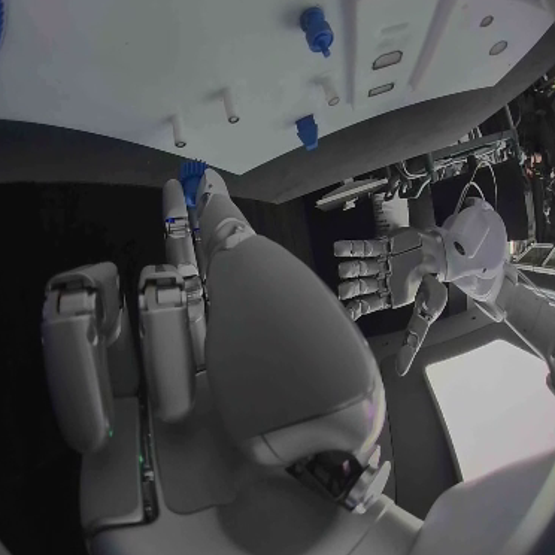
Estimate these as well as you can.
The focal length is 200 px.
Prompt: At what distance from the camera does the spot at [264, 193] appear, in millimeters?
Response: The depth is 474 millimeters.

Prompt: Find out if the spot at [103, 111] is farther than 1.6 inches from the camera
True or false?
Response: true

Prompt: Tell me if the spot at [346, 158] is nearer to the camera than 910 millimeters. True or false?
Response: true

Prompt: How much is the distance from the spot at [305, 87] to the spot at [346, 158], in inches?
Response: Straight line: 11.5 inches.

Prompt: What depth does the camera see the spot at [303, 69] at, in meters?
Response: Depth: 0.109 meters.

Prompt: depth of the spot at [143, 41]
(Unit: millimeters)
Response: The camera is 50 millimeters from the spot at [143, 41].

